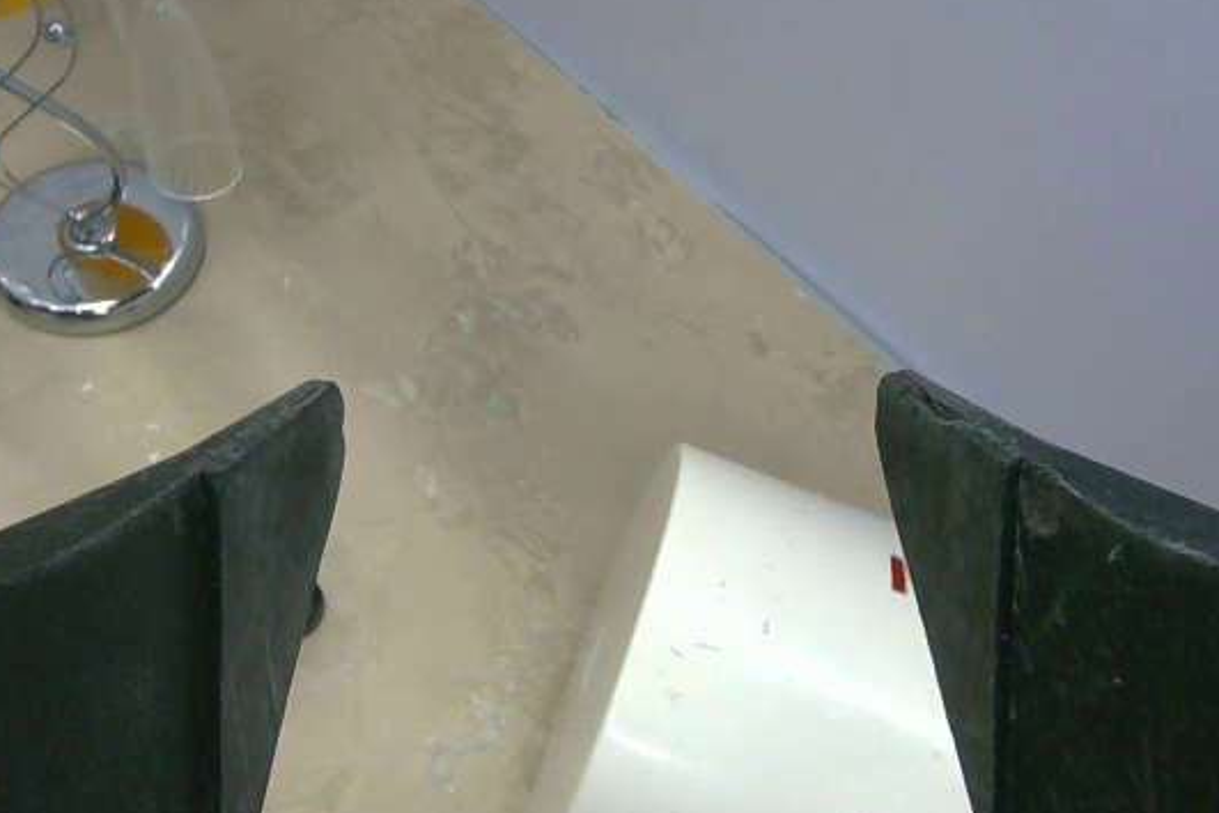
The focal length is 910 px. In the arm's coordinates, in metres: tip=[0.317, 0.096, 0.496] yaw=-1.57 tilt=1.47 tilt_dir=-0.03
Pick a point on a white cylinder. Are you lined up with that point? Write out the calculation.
White cylinder: pixel (758, 690)
Where the gripper would land if it went straight down: (449, 734)
Offset right in the image ~ 0.109 m
Offset up in the image ~ -0.009 m, ignoring height (the point only appears above the landing spot because of the viewpoint)
Image right, in the arm's axes = (cos(yaw), sin(yaw)) = (cos(-1.57), sin(-1.57)) = (0.001, -1.000)
Image up, in the arm's axes = (-sin(yaw), cos(yaw)) = (1.000, 0.001)
Move = offset right * image right + offset up * image up = 0.109 * (0.001, -1.000) + (-0.009) * (1.000, 0.001) = (-0.009, -0.109) m
New position = tip + move = (0.317, 0.096) + (-0.009, -0.109) = (0.308, -0.013) m
Distance to move = sqrt((-0.009)**2 + (-0.109)**2) = 0.109 m
Lined up (within 0.02 m)? 0.109 >= 0.02, so no
